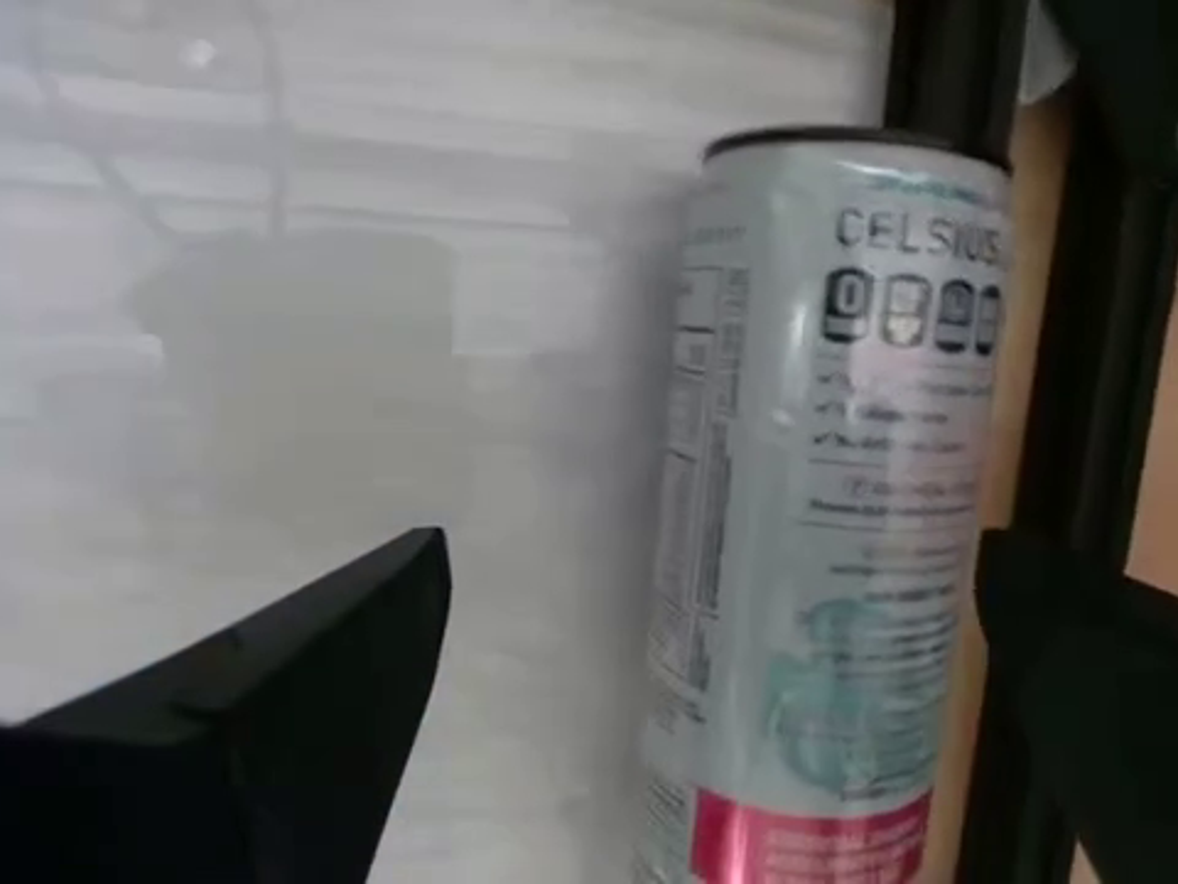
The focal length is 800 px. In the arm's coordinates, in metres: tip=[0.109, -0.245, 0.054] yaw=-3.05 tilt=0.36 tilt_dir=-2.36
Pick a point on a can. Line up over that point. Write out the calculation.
Can: at (847, 249)
Spot straight below the gripper: (655, 523)
Offset right in the image ≈ 0.024 m
Offset up in the image ≈ 0.046 m
Image right, in the arm's axes = (cos(yaw), sin(yaw)) = (cos(-3.05), sin(-3.05)) = (-0.996, -0.091)
Image up, in the arm's axes = (-sin(yaw), cos(yaw)) = (0.091, -0.996)
Move = offset right * image right + offset up * image up = 0.024 * (-0.996, -0.091) + 0.046 * (0.091, -0.996) = (-0.020, -0.048) m
Goal = tip + move = (0.109, -0.245) + (-0.020, -0.048) = (0.089, -0.293) m
Distance to move = sqrt((-0.020)^2 + (-0.048)^2) = 0.052 m
Lined up to begin with (within 0.02 m)? 0.052 >= 0.02, so no
